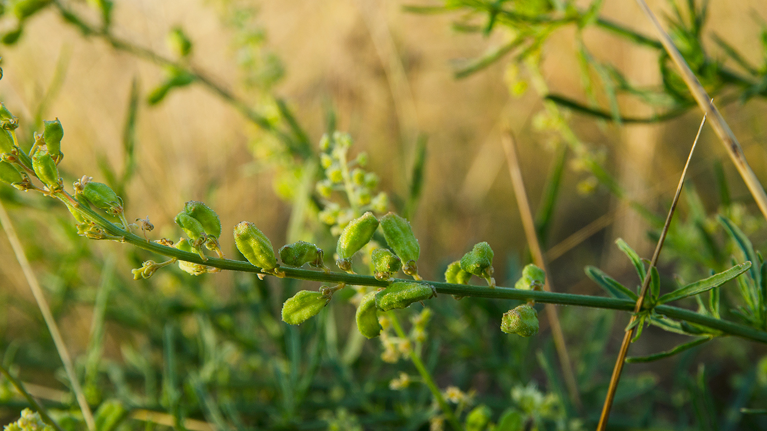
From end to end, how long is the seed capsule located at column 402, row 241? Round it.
0.01 meters.
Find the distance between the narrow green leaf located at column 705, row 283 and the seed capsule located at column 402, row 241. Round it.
0.05 meters.
